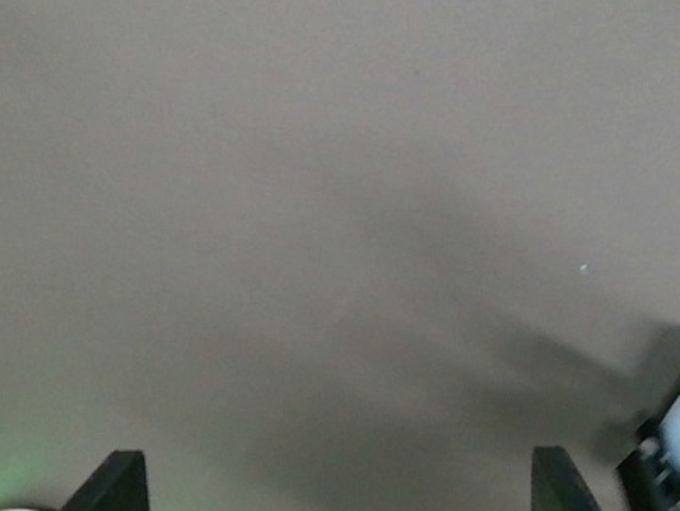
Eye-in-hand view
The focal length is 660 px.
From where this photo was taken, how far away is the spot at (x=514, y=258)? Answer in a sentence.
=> The spot at (x=514, y=258) appears at a camera distance of 18.6 inches.
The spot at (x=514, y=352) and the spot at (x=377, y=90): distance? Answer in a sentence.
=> A straight line from the spot at (x=514, y=352) to the spot at (x=377, y=90) would be 8.8 inches long.
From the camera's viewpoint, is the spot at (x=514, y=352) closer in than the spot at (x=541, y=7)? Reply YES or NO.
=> NO
